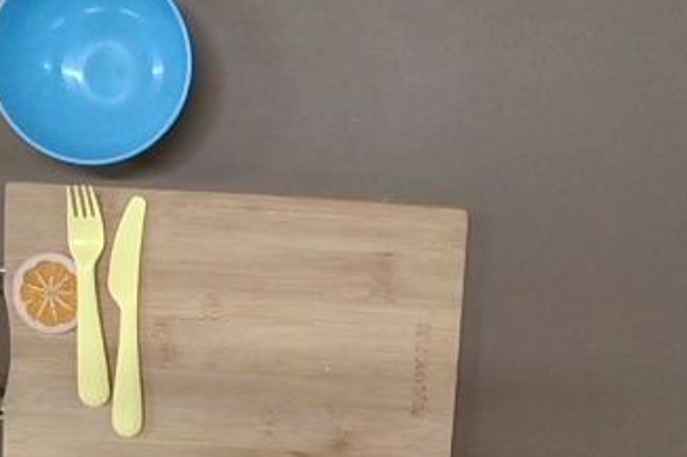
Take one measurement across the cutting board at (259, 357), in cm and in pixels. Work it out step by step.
Real size ≈ 32.2 cm
Edge pixels: (11, 341), (455, 370)
Apparent size = sqrt((455 - 11)^2 + (370 - 341)^2) = 445 px
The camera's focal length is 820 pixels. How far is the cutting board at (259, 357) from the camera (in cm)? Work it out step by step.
Depth = focal length * real size / apparent size = 820 * 32.2 / 445 = 59.3 cm
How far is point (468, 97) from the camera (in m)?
0.586
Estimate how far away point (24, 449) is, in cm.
59.9
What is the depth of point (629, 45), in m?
0.582
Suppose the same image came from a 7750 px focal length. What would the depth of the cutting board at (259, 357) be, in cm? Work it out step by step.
Depth = focal length * real size / apparent size = 7750 * 32.2 / 445 = 560.8 cm
